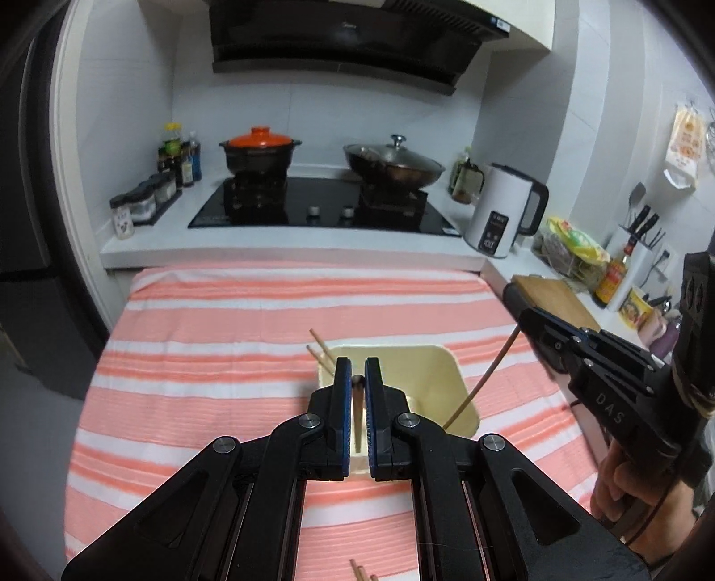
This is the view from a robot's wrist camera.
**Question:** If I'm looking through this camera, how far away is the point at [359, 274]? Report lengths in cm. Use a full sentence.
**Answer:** The point at [359, 274] is at a depth of 61.6 centimeters.

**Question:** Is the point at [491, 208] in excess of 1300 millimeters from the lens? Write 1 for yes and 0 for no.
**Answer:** 0

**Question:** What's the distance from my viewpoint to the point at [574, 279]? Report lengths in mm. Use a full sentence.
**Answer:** In camera coordinates, the point at [574, 279] has a depth of 675 millimeters.

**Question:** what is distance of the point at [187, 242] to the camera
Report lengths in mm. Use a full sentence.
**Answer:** In this image, the depth of the point at [187, 242] is roughly 550 millimeters.

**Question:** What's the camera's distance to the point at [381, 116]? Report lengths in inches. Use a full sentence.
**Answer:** The point at [381, 116] is at a depth of 36.5 inches.

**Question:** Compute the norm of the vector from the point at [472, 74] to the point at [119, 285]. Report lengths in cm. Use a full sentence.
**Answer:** distance from the point at [472, 74] to the point at [119, 285] is roughly 149.4 centimeters

